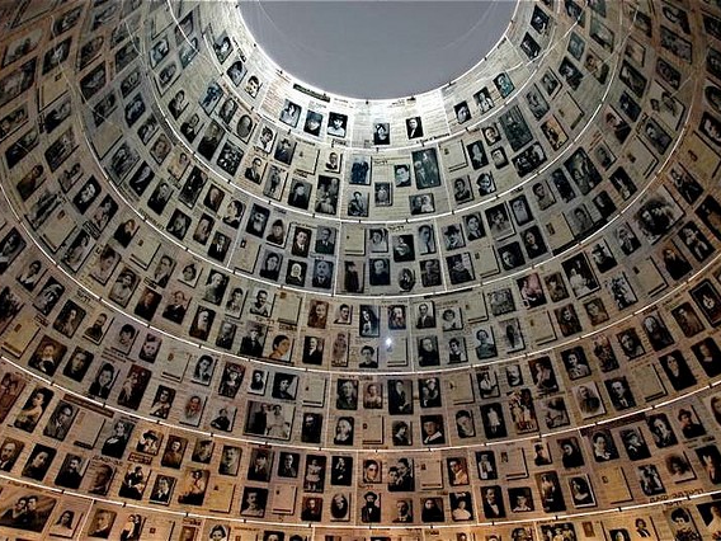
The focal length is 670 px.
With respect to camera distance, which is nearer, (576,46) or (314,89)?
(576,46)

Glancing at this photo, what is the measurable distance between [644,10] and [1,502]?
58.3ft

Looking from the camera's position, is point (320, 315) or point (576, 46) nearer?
point (576, 46)

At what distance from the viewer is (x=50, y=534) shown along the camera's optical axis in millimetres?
15879

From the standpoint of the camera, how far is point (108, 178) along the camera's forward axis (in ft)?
55.4

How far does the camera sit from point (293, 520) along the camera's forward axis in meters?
18.7

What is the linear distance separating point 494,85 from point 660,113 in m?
5.10

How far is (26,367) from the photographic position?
51.0ft

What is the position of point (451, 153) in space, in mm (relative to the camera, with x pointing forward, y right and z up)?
(20202, 2723, 3527)

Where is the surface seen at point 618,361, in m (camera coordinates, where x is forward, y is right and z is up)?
(17.30, 6.61, -2.32)

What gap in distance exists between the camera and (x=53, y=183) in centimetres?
1567

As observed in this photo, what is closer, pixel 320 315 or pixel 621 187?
pixel 621 187

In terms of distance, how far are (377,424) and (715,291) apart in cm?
961

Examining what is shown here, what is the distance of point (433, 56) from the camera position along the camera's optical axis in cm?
1919

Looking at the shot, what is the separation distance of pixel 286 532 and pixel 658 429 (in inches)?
398

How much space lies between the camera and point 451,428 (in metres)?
19.4

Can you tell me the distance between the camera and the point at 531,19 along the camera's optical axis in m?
18.0

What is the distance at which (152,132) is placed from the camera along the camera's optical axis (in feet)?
57.7

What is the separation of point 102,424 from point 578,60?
15.3 metres

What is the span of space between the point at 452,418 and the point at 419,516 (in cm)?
287

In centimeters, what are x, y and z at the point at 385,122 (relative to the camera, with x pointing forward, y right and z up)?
(2063, 76, 455)
